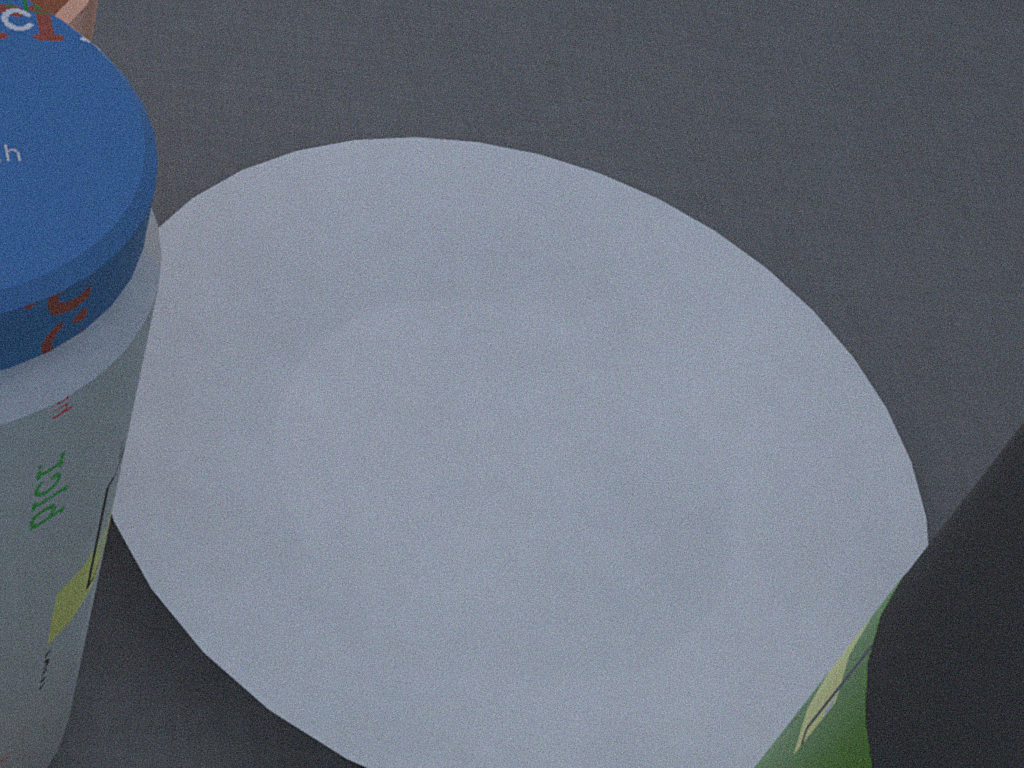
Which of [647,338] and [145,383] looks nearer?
[145,383]

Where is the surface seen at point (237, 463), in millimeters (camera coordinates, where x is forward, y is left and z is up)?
(380, 61, -18)

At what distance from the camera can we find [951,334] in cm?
49.8

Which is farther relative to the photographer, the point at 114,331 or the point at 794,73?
the point at 794,73

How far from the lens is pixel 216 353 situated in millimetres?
396

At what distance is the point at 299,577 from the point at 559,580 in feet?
0.20

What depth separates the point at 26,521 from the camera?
0.800ft

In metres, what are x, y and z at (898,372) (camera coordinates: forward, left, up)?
(0.480, -0.107, 0.003)

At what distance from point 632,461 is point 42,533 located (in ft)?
0.65

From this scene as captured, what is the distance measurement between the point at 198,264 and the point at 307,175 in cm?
4.4

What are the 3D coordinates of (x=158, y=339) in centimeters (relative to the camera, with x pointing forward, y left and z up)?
(38.6, 7.9, 1.0)

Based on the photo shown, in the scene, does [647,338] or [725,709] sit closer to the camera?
[725,709]

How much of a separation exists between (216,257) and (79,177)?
181mm

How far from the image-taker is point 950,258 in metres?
0.52

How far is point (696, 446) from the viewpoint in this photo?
43.1 centimetres

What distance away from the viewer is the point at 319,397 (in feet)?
1.33

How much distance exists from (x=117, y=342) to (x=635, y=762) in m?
0.16

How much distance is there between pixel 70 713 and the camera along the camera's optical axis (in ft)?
1.11

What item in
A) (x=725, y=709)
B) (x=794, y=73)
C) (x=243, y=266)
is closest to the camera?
(x=725, y=709)

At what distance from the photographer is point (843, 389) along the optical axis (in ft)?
1.44

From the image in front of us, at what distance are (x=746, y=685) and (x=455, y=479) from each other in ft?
0.27

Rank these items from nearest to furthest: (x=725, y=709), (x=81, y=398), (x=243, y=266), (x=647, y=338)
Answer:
1. (x=81, y=398)
2. (x=725, y=709)
3. (x=243, y=266)
4. (x=647, y=338)

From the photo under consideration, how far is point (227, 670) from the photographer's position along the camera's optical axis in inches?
12.99
